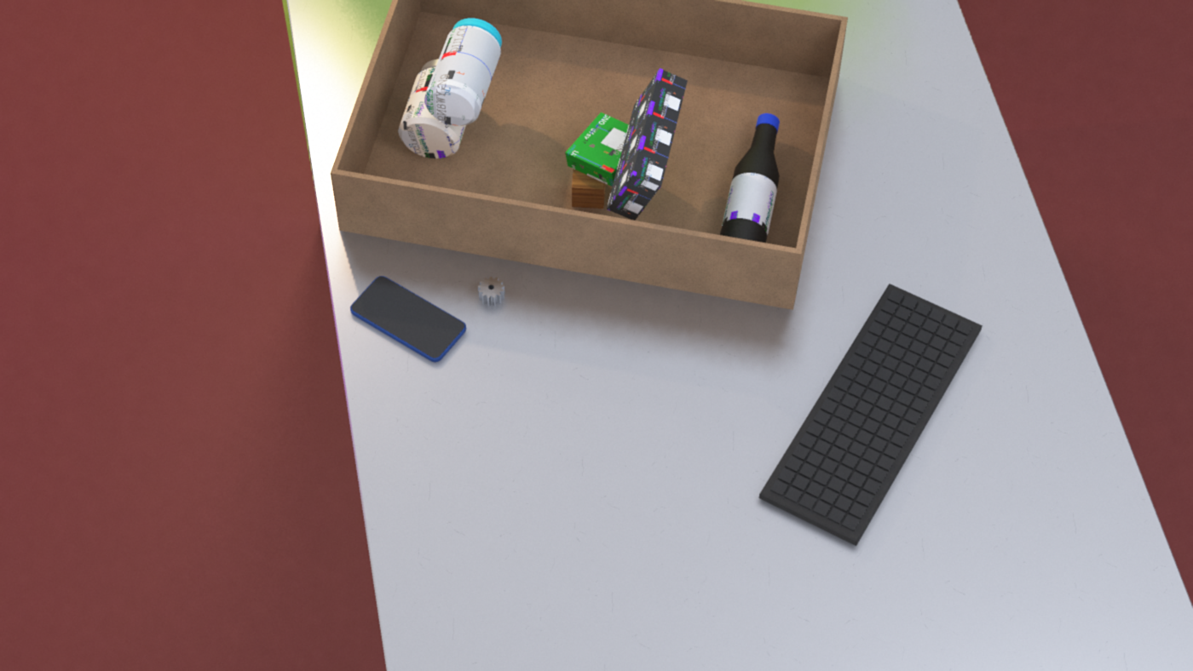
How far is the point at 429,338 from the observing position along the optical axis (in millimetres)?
2664

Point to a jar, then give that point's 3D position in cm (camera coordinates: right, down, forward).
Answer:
[463, 72], at (-17.0, -33.7, 272.0)

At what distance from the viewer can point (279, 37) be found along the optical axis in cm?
403.3

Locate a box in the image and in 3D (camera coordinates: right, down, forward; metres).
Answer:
(647,145), at (0.063, -0.236, 2.632)

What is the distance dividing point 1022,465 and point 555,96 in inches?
32.12

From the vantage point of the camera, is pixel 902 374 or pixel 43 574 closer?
pixel 902 374

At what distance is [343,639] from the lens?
332.8 cm

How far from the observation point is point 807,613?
96.85 inches

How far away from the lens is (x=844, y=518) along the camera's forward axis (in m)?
2.515

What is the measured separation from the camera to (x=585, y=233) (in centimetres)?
266.1

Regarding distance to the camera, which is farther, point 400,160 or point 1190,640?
point 400,160

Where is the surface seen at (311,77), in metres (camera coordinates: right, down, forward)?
(-0.392, -0.356, 2.917)

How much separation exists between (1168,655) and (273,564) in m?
1.523

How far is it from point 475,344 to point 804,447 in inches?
17.12

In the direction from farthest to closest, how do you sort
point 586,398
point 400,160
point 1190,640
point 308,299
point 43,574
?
point 308,299 → point 43,574 → point 400,160 → point 586,398 → point 1190,640

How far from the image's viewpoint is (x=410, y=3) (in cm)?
291.0

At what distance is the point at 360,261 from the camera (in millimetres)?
2741

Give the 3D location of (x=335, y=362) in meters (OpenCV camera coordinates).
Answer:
(-0.446, 0.046, 3.619)

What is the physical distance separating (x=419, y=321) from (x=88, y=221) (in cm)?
131.5
